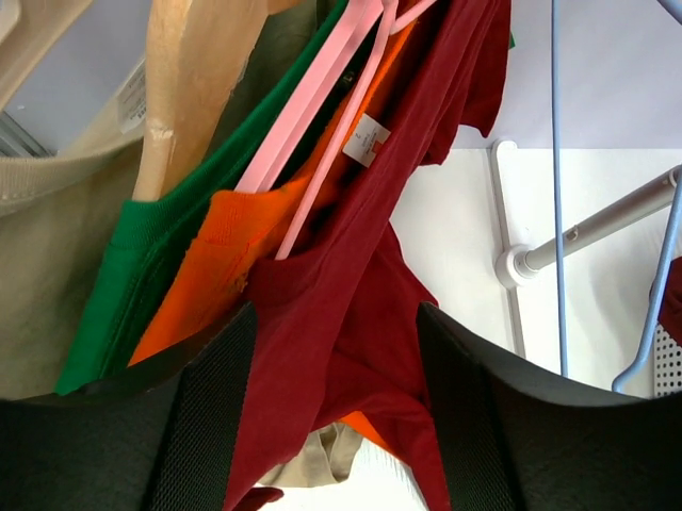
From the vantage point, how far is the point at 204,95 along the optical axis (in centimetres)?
13.5

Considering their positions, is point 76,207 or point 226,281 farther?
point 76,207

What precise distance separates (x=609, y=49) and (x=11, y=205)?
52.8 centimetres

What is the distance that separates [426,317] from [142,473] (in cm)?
9.4

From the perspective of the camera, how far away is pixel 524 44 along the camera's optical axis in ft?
1.360

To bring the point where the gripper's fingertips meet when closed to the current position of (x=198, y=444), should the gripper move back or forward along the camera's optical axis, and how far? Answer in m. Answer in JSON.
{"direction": "back", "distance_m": 0.058}

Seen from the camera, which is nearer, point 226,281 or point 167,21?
point 167,21

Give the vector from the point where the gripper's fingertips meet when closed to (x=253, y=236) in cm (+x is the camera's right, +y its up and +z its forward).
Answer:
(-2.9, 2.7, -0.4)

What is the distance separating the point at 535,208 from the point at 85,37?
55.7 centimetres

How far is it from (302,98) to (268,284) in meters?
0.068

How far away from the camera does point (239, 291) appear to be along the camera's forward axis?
15.5 centimetres

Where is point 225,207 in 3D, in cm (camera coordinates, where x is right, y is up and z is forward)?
(-3.7, 1.7, 13.2)

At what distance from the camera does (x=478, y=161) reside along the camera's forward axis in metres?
0.592

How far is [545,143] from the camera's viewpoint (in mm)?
598

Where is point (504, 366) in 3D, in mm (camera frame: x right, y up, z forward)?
(34, -23, 87)

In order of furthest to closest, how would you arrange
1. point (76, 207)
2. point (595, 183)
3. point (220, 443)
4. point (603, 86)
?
1. point (595, 183)
2. point (603, 86)
3. point (76, 207)
4. point (220, 443)

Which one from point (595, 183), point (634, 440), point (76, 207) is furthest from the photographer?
point (595, 183)

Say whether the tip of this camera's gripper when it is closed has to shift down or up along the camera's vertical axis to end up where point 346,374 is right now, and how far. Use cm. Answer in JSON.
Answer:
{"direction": "down", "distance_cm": 9.9}

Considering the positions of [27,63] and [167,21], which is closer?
[167,21]

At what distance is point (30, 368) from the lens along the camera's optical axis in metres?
0.192

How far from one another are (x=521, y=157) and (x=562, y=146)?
2.57 inches

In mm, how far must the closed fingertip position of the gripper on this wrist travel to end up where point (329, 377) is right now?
292

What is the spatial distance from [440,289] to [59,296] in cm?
42.2

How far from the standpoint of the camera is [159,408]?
0.072m

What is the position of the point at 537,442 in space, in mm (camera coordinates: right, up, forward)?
(28, -27, 60)

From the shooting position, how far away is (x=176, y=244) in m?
0.165

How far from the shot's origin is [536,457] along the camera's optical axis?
6.1cm
